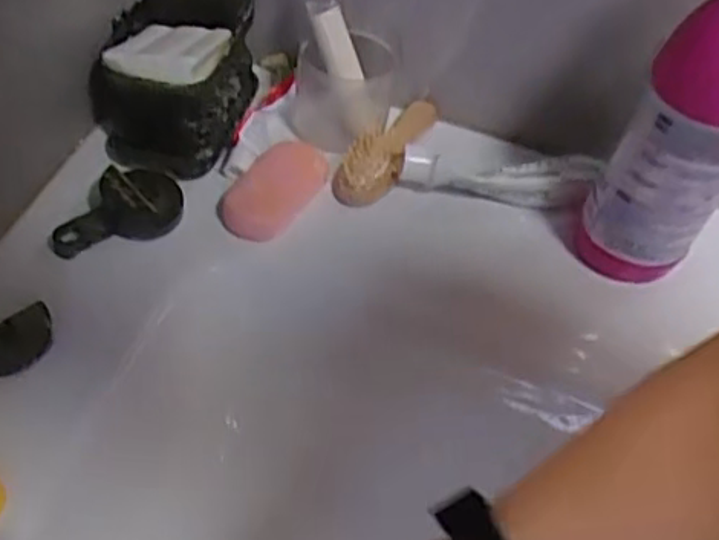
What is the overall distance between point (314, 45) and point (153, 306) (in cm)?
23.3

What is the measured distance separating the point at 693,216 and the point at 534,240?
0.108 m

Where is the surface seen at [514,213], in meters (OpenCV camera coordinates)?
(0.109, -0.040, 0.635)

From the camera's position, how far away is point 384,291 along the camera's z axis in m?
0.589

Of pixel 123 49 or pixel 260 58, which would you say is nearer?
pixel 123 49

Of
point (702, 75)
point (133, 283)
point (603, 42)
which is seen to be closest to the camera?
point (702, 75)

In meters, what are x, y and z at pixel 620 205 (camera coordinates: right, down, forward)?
(0.161, -0.039, 0.564)

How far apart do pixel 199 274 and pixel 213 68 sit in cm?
14.0

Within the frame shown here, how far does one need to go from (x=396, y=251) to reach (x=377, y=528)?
0.622ft

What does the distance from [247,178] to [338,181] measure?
0.218ft

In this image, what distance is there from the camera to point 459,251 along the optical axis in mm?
619

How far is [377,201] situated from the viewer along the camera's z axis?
2.032 ft

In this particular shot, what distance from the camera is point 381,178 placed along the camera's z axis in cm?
61.9

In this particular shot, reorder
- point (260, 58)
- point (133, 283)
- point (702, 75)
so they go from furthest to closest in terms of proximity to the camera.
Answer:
point (260, 58) → point (133, 283) → point (702, 75)

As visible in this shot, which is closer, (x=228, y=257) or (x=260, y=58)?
(x=228, y=257)

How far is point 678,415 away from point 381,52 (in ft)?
1.348

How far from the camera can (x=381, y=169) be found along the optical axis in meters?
0.622

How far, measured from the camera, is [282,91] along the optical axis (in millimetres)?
646

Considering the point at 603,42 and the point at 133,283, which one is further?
the point at 603,42

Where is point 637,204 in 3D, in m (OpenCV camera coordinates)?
(0.168, -0.039, 0.554)

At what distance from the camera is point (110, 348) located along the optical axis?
0.515m

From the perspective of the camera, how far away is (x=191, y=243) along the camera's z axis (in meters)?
0.589

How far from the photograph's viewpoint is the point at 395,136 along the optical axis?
2.107 ft
